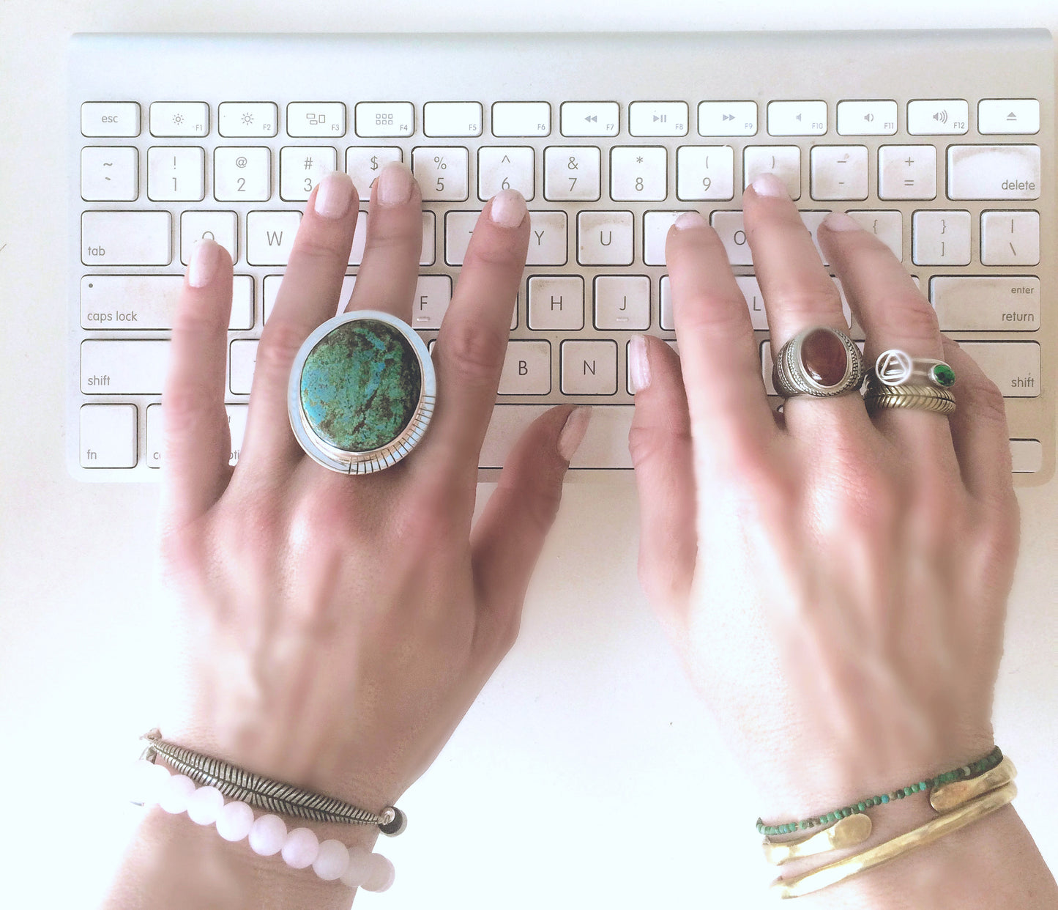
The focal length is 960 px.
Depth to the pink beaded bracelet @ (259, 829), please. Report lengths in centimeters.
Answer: around 24.1 centimeters
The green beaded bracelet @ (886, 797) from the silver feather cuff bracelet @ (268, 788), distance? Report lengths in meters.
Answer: around 0.157 meters
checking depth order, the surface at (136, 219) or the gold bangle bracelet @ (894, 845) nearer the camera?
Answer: the gold bangle bracelet @ (894, 845)
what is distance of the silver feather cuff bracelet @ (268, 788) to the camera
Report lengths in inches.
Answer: around 9.7 inches
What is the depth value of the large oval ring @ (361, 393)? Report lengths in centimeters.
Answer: around 25.0 centimeters
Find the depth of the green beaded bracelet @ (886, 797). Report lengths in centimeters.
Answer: around 24.1 centimeters
